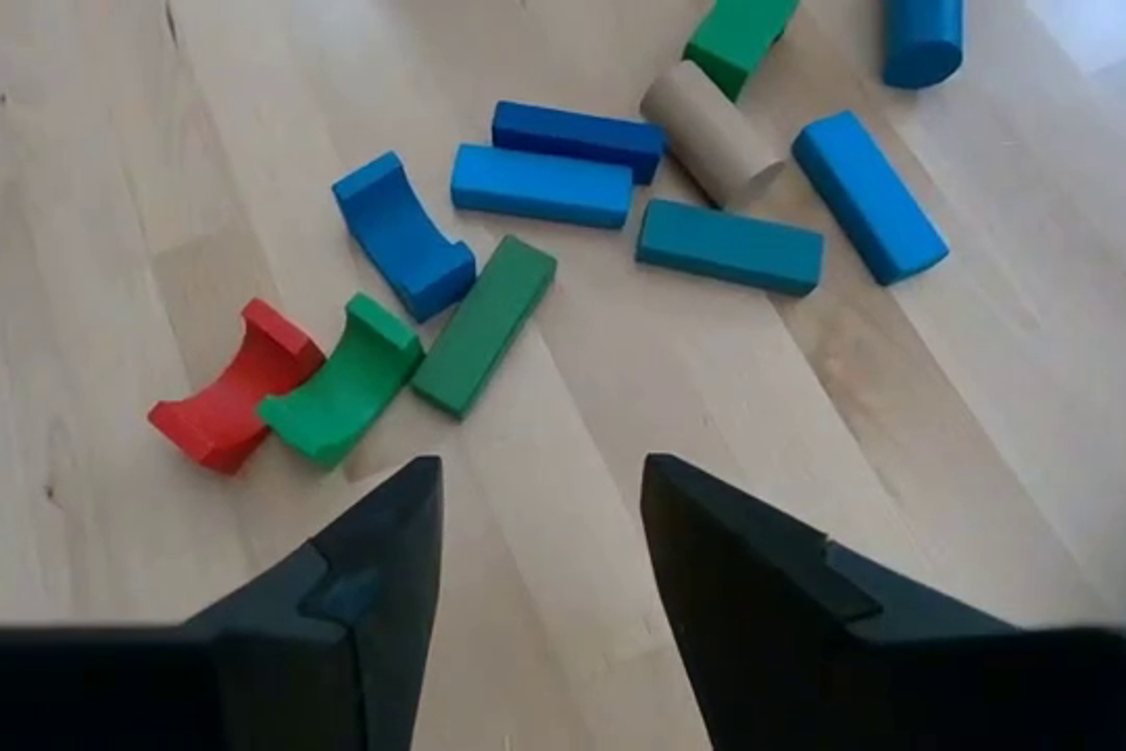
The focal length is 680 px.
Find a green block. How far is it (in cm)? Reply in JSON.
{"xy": [509, 291], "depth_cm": 27.2}
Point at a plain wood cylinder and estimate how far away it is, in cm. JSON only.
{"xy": [730, 163], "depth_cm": 27.5}
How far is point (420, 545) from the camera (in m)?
0.082
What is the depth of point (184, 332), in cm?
28.6
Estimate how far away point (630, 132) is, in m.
0.283
